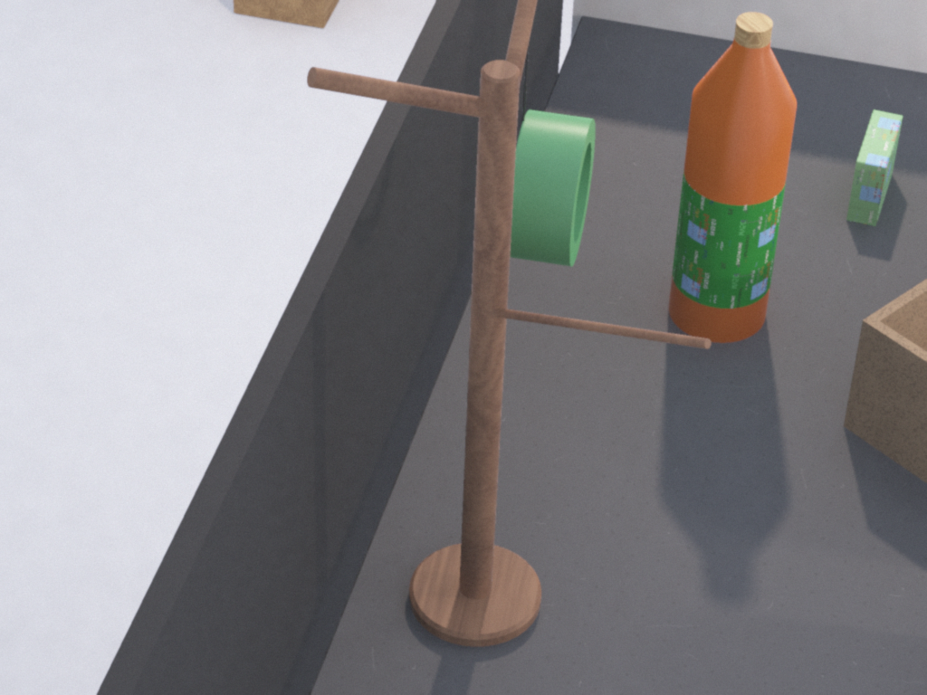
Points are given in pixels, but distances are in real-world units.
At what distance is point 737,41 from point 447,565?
49.1 centimetres

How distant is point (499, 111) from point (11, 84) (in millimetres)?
2541

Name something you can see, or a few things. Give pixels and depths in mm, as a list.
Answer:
- box (874, 167): 2246 mm

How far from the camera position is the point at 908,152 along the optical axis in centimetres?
237.9

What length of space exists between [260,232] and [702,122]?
5.814 feet

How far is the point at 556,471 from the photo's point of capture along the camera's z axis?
202.4 cm

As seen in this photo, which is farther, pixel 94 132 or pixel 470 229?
pixel 94 132

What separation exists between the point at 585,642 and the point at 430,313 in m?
0.394

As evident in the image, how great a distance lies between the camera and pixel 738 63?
6.537 ft

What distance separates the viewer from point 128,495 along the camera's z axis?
3279 millimetres

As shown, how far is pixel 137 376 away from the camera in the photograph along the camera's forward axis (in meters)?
3.460

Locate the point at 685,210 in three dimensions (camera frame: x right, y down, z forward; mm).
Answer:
(192, -119, 2092)

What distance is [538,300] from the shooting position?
2.191m

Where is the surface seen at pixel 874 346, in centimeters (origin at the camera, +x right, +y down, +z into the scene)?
(34.1, -0.1, 200.1)

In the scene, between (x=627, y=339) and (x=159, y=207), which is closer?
(x=627, y=339)

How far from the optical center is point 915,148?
238.4 cm

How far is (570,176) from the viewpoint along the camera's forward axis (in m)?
1.738

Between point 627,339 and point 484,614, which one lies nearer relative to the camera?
point 484,614
